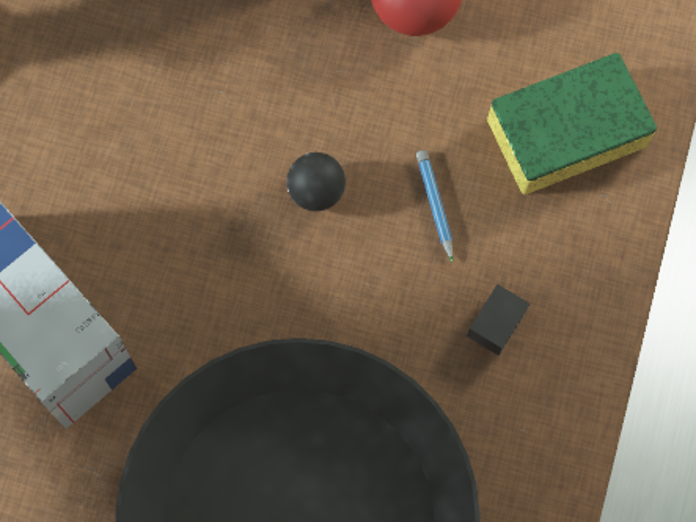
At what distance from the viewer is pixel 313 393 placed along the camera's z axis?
104.6 cm

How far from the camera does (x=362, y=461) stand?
1033 mm

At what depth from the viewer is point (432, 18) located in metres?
1.087

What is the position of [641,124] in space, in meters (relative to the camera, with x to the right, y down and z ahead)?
(0.210, -0.097, 1.074)

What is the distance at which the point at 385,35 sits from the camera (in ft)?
3.714

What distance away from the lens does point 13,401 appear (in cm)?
104.7

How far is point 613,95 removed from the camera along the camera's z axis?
108.1cm

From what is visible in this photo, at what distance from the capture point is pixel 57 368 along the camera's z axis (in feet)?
3.140

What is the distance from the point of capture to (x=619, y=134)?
42.21 inches

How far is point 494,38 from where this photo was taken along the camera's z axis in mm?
1132
